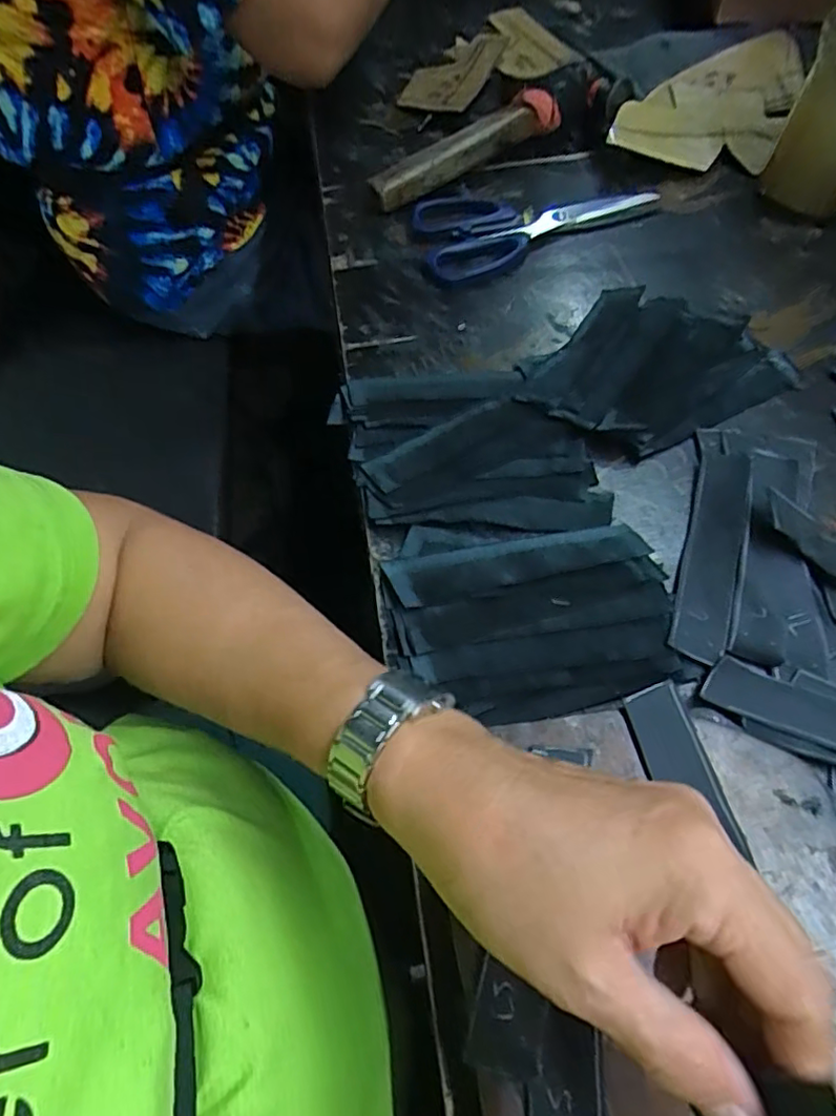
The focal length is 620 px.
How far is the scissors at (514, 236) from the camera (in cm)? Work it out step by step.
Edges: (422, 261), (659, 201)
True size across the view: about 18.6 cm
Size in pixels = sqrt((659 - 422)^2 + (261 - 201)^2) = 244 px
Distance from the camera = focal length * true size / size in pixels = 620 * 18.6 / 244 = 47.3 cm
